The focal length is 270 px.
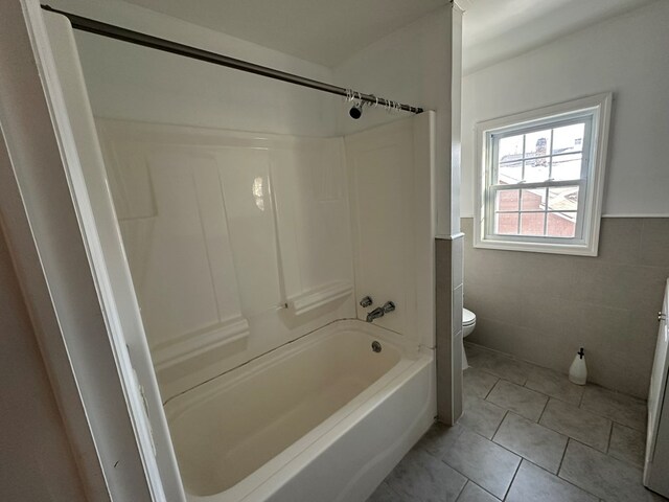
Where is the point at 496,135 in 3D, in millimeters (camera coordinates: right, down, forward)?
(1266, -905, 2096)

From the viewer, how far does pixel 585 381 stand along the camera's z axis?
74.4 inches

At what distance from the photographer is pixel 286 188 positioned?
162cm

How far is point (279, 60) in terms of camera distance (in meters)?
1.59

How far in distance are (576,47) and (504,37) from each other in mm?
456

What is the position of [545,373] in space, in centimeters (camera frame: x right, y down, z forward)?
(159, 93, 202)

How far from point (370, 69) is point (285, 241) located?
1.16 meters

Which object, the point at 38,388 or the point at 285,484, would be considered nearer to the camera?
the point at 38,388

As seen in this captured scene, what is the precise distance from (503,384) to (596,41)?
2.27 m

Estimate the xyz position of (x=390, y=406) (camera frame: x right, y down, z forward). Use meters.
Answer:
(0.27, 0.76, 1.31)

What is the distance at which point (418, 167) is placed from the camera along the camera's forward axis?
142 centimetres

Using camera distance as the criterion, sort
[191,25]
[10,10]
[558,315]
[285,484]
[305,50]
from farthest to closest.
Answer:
[558,315]
[305,50]
[191,25]
[285,484]
[10,10]

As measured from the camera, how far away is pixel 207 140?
1.32 meters

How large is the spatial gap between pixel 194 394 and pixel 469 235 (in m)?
2.26

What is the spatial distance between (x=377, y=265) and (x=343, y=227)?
1.17 feet

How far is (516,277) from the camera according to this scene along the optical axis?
209 cm

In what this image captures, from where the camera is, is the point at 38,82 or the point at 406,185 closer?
the point at 38,82

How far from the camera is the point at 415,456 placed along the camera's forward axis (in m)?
1.47

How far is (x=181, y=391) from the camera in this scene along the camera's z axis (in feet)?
4.45

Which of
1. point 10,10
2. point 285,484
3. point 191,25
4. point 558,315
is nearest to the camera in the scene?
point 10,10

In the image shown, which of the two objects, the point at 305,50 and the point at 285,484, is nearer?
the point at 285,484

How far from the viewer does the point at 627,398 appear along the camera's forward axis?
5.68ft

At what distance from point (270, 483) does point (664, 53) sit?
2.75m
